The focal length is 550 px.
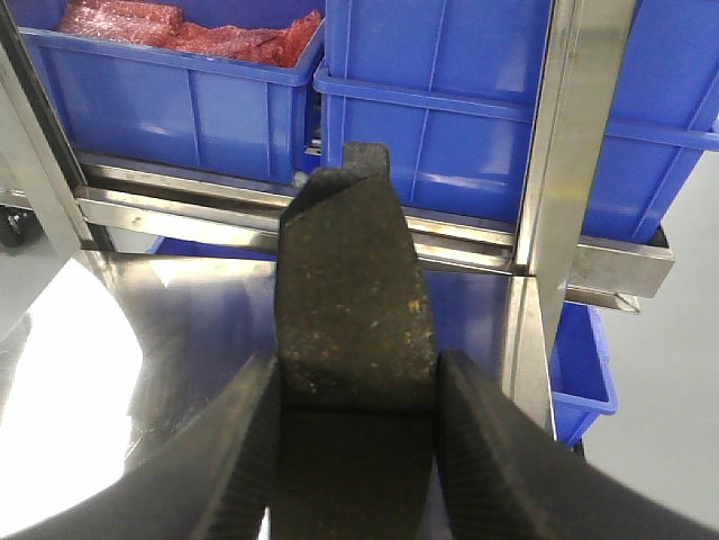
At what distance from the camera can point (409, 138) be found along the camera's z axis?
701mm

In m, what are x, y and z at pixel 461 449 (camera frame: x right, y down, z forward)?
(0.017, 0.033, 0.092)

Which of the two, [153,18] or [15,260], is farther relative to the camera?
[15,260]

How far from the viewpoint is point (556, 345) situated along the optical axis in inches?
50.45

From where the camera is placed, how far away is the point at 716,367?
1.591 metres

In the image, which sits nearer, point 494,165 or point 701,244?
point 494,165

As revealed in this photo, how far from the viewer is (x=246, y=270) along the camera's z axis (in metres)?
0.716

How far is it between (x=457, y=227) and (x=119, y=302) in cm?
43.4

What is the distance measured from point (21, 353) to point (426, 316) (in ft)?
2.141

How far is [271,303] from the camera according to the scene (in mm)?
665

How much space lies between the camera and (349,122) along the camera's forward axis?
0.701m

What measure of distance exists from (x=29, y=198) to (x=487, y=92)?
0.601m

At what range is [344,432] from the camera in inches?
4.38

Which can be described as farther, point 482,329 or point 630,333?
point 630,333

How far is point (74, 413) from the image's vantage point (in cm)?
55.9

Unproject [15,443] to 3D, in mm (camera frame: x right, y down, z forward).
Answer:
(-329, 183, 533)

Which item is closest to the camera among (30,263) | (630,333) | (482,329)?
(482,329)

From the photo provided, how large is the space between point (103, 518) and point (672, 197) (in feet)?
2.402

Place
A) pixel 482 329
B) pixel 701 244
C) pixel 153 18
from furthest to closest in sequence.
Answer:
pixel 701 244, pixel 153 18, pixel 482 329

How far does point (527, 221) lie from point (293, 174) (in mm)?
330

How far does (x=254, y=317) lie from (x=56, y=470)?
24.1 cm

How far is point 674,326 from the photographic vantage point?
1.685 m

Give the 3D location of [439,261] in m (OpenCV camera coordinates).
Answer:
(0.104, 0.012, 0.709)
